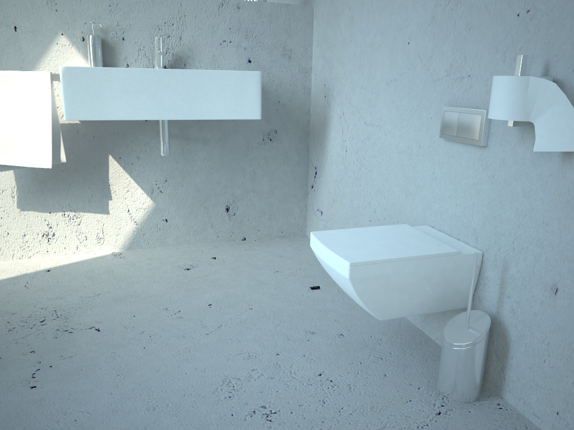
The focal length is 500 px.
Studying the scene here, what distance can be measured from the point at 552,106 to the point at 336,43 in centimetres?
137

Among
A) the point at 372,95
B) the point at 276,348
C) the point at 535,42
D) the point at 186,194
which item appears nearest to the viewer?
the point at 535,42

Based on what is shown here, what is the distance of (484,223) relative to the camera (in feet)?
4.74

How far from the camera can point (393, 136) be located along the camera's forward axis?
1887mm

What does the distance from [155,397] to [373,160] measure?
4.02 ft

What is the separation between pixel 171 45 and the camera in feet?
7.73

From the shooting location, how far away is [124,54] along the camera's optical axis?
7.54 feet

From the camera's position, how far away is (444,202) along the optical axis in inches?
63.6

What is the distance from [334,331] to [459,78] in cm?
94

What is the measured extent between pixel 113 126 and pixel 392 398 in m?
1.75

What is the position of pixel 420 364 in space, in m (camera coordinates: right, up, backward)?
(0.42, -0.47, -1.58)

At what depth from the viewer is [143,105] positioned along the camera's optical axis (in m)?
2.01

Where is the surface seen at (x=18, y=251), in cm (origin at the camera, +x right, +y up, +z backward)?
(-128, -18, -237)

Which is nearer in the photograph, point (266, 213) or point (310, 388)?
point (310, 388)

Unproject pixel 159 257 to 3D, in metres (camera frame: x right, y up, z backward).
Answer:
(-0.63, -0.21, -2.45)

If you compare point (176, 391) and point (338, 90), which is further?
point (338, 90)

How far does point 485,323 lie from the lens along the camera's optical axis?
4.51ft

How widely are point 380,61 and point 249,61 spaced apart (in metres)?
0.80

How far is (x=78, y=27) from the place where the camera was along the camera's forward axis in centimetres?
221

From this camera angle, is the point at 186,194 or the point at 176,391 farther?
the point at 186,194

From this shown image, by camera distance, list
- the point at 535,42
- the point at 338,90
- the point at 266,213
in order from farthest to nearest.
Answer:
the point at 266,213
the point at 338,90
the point at 535,42

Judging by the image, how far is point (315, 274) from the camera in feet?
7.48

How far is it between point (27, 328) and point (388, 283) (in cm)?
126
